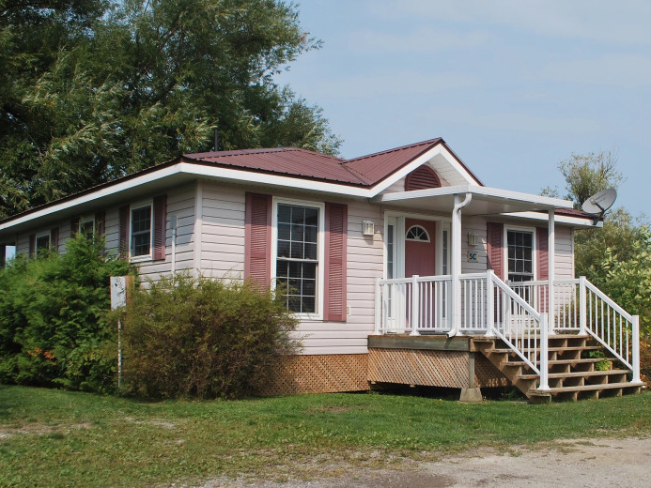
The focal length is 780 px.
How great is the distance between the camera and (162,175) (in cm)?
1140

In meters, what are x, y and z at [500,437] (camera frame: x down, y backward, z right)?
(1.99, -8.05, 1.79)

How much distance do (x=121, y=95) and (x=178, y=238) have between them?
1322 centimetres

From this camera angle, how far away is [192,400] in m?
10.6

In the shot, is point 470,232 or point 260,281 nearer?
point 260,281

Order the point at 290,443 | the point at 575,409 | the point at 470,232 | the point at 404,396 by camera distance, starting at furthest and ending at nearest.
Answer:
the point at 470,232
the point at 404,396
the point at 575,409
the point at 290,443

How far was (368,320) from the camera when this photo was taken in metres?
13.1

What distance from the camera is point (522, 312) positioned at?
11.3 meters

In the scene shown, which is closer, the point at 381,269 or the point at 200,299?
the point at 200,299

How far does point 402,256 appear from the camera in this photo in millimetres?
13695

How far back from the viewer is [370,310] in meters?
13.2

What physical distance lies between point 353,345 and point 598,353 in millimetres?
4014

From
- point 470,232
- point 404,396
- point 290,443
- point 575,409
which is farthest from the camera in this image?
point 470,232

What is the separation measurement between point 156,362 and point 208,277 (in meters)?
1.57

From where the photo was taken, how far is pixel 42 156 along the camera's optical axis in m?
21.7

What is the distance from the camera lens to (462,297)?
1395cm

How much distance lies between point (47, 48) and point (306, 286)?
50.7 feet

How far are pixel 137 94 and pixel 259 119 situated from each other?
502cm

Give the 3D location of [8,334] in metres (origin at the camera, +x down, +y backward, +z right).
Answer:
(1.57, -13.46, -5.47)

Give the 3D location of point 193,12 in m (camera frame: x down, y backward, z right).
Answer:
(-7.35, -24.79, -4.20)

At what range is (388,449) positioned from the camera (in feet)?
23.8

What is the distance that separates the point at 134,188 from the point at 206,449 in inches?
248
